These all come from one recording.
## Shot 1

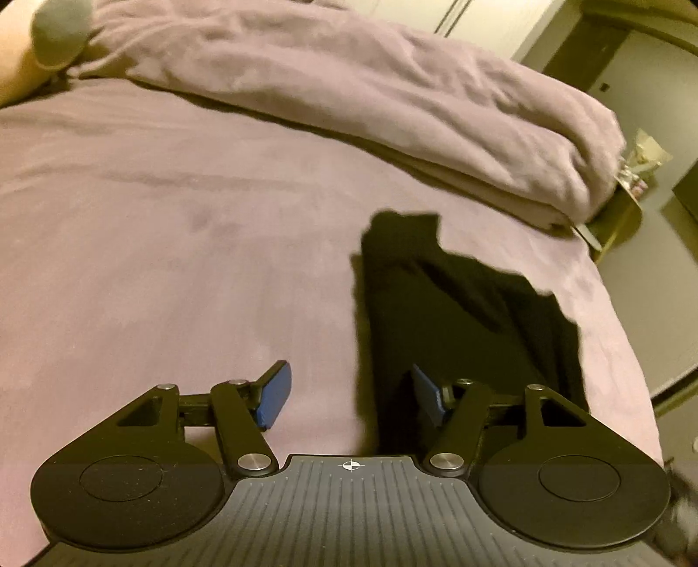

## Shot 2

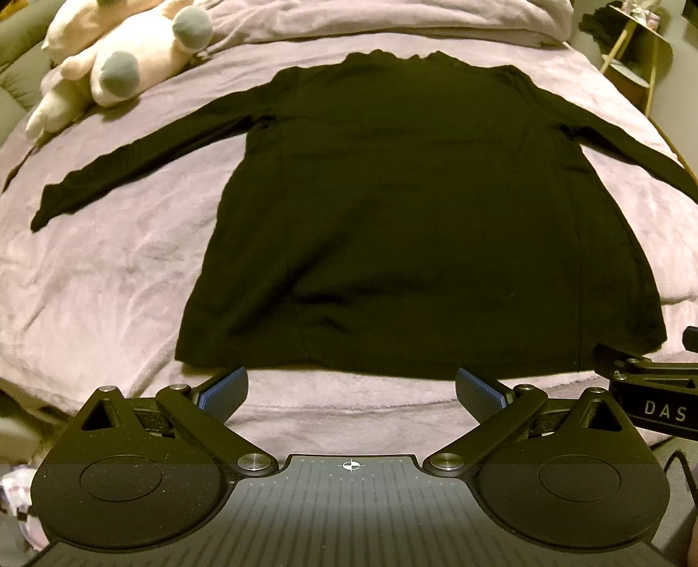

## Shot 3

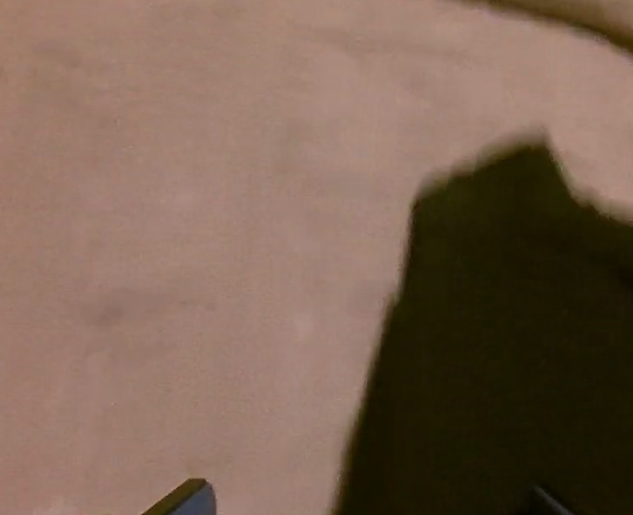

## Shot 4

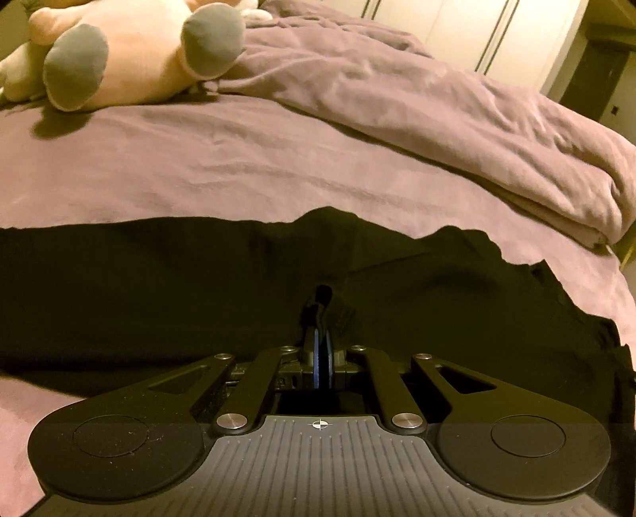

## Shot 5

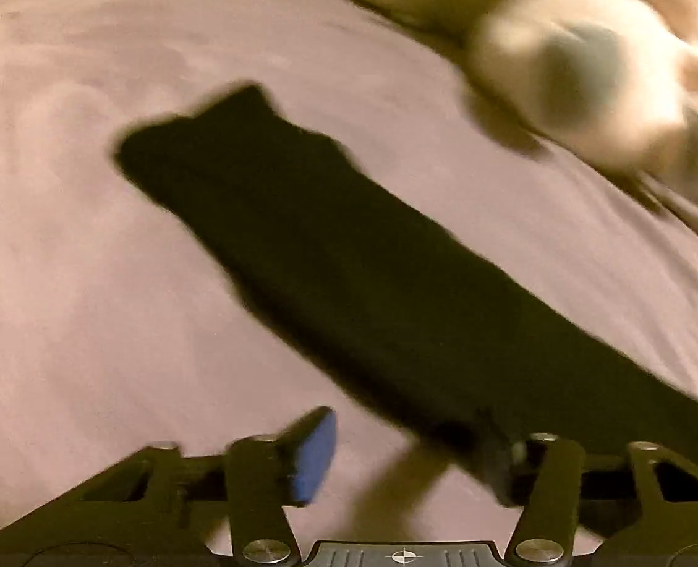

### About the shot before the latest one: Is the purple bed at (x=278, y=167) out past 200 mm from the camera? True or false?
True

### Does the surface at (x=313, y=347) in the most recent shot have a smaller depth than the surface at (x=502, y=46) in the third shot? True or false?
True

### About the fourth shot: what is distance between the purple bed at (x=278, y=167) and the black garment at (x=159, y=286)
162 mm

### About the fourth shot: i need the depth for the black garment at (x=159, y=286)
162 mm

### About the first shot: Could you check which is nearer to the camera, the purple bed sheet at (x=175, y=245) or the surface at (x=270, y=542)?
The surface at (x=270, y=542)

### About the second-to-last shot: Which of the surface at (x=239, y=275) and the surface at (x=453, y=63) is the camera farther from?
The surface at (x=453, y=63)

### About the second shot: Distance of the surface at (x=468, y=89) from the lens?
400 mm

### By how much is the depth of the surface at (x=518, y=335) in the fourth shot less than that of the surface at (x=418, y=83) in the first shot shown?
227 mm

